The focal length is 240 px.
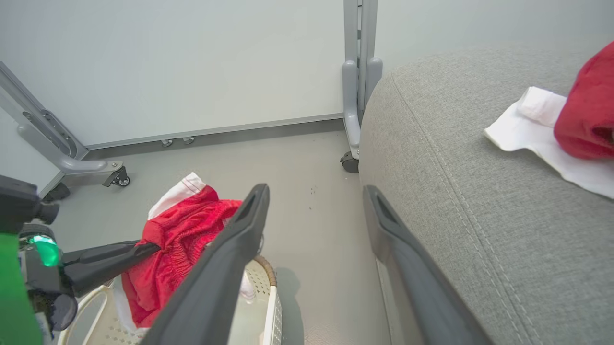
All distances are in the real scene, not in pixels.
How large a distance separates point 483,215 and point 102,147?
1099 millimetres

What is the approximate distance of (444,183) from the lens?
0.21 meters

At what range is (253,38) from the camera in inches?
23.23

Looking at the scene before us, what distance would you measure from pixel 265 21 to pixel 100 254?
57.2 cm

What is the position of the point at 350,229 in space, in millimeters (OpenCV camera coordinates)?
(101, 136, 543)

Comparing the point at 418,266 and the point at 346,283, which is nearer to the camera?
the point at 418,266

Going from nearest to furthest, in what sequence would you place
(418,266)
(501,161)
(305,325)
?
(418,266), (501,161), (305,325)

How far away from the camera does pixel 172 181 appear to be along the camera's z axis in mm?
743

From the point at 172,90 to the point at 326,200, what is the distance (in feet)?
1.80

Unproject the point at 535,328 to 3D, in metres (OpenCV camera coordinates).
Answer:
(0.133, 0.091, 0.128)

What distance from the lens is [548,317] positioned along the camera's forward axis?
0.13m

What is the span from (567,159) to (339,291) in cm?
40.0

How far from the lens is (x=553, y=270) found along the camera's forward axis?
0.14m

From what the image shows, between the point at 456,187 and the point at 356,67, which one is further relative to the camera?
the point at 356,67

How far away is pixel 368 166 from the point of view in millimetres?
390

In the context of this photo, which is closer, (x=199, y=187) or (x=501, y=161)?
(x=501, y=161)

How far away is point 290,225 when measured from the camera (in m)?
0.57

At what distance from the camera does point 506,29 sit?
1.885ft

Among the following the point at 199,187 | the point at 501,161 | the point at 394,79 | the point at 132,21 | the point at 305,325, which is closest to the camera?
the point at 501,161

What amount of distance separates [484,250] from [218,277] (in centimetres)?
18.3

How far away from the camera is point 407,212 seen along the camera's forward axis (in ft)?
0.79

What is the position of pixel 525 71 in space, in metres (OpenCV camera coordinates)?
(0.248, -0.113, 0.256)

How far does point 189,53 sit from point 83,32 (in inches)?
10.45
